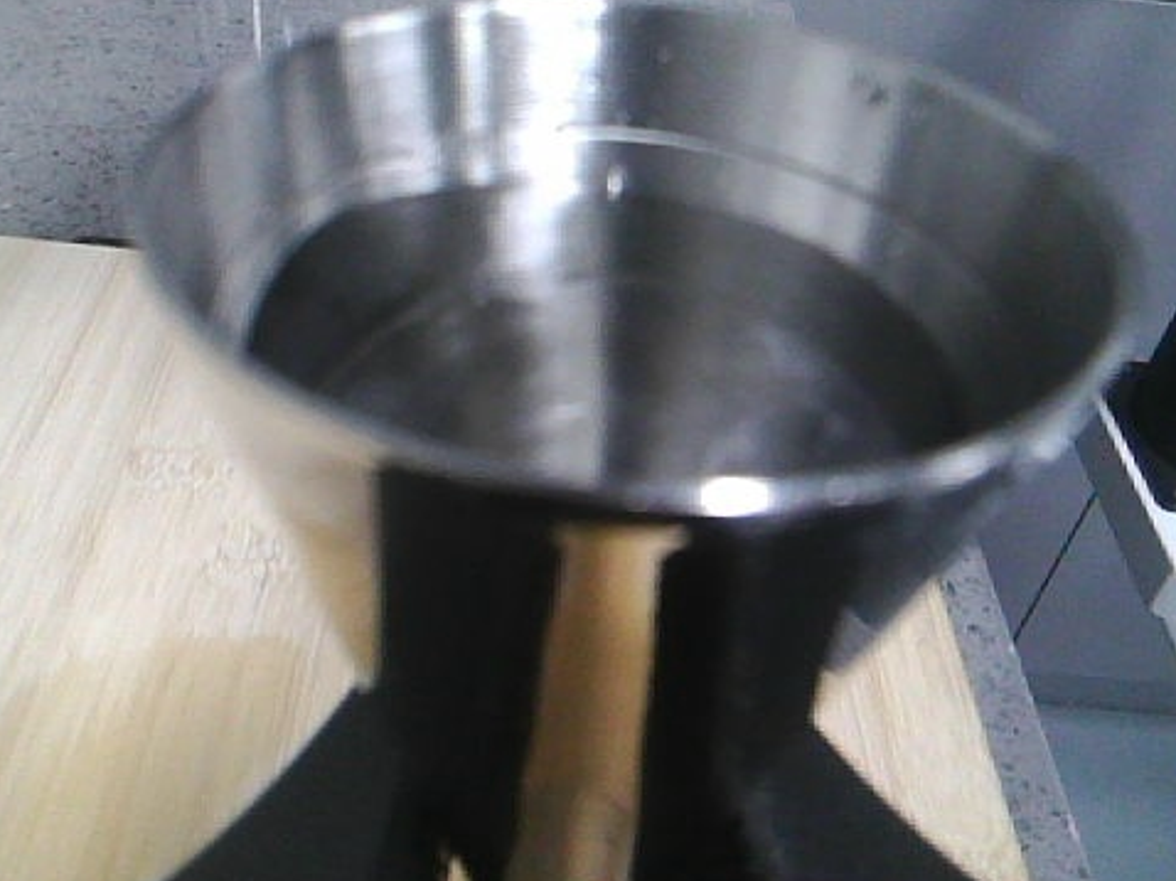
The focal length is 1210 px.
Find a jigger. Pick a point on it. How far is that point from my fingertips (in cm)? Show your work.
Where the fingertips would meet: at (566, 676), depth ≈ 11.6 cm
Jigger: at (631, 333), depth ≈ 11.8 cm
Forward = object depth - fingertip depth = 11.8 - 11.6 = 0.2 cm
Right of the fingertips ≈ 0.6 cm
Down from the fingertips ≈ -3.3 cm
Straight-line distance = √(forward² + right² + down²) = √(0.2² + 0.6² + (-3.3)²) = 3.4 cm
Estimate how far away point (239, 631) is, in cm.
20.9
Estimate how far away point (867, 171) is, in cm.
10.7
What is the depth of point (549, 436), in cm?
11.9
